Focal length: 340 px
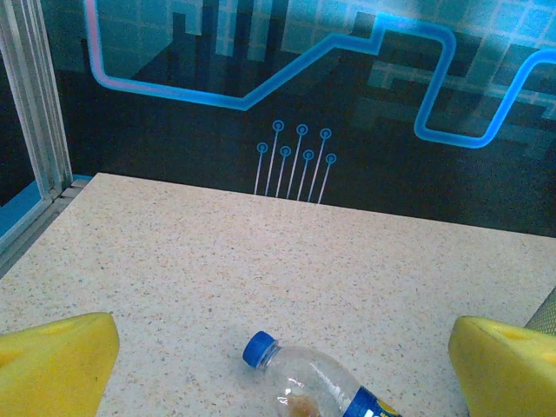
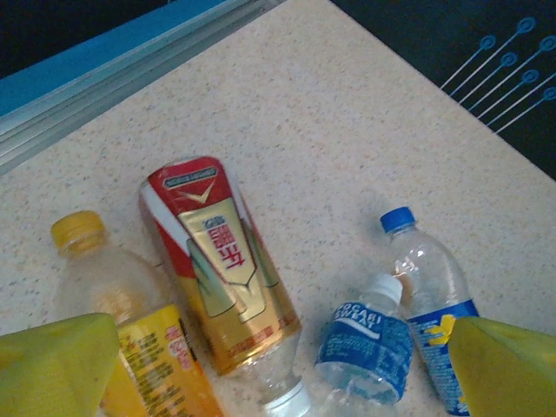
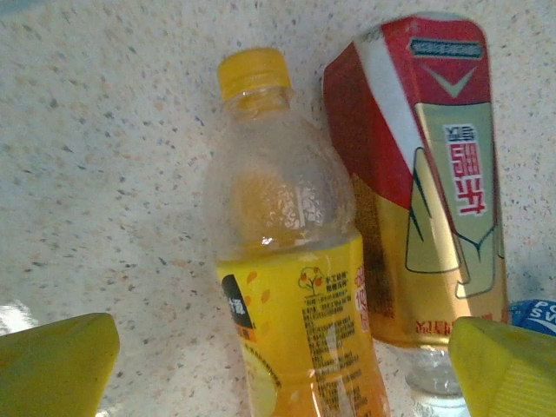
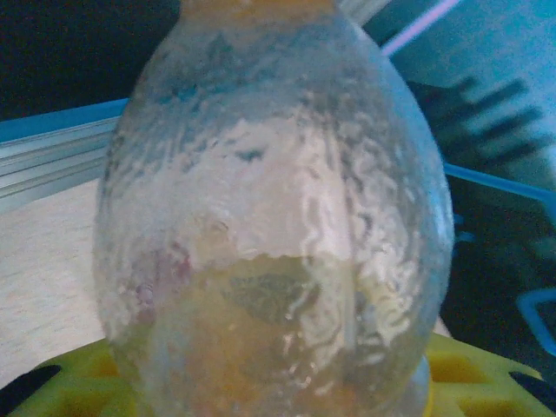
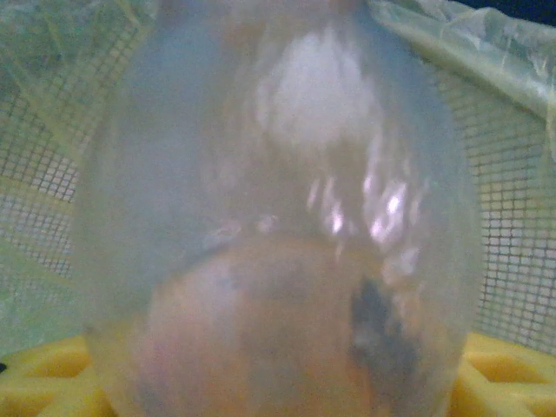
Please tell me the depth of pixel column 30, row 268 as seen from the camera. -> Looks like 0.154 m.
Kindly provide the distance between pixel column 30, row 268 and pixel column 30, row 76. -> I get 0.093 m.
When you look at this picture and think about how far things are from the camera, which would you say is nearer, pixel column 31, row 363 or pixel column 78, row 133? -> Pixel column 31, row 363 is nearer.
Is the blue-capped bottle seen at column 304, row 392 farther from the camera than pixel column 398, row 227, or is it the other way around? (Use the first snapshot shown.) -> Pixel column 398, row 227 sits farther back.
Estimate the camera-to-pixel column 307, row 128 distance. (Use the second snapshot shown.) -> Around 0.381 m.
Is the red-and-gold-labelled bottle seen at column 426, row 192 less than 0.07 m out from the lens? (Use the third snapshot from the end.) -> nope
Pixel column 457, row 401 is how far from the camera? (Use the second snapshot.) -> Pixel column 457, row 401 sits about 0.260 m away.
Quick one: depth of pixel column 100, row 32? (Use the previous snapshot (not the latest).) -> Pixel column 100, row 32 sits about 0.277 m away.
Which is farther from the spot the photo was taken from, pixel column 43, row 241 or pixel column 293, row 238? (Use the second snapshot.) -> Pixel column 293, row 238 is further.
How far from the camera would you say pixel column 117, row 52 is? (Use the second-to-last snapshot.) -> 0.314 m from the camera.
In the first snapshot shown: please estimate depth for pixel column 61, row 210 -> Around 0.476 m.
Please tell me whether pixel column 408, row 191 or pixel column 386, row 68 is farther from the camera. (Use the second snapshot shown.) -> Pixel column 386, row 68 is farther.
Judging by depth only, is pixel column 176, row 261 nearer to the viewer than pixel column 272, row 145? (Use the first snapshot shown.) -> yep
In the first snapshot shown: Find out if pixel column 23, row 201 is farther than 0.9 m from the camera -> nope
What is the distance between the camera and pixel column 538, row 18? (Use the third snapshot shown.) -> I'd say 0.250 m.
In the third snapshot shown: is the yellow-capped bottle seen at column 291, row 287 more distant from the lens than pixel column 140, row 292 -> nope
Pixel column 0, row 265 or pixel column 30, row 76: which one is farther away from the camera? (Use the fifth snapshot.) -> I'd go with pixel column 0, row 265.
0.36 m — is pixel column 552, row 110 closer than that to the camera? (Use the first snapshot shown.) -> nope
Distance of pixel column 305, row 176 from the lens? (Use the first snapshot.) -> Pixel column 305, row 176 sits about 0.555 m away.
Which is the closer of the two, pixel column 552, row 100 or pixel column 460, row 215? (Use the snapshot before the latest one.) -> Pixel column 552, row 100, it seems.
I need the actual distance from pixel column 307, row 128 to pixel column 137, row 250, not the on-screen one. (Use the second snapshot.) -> Roughly 0.223 m.
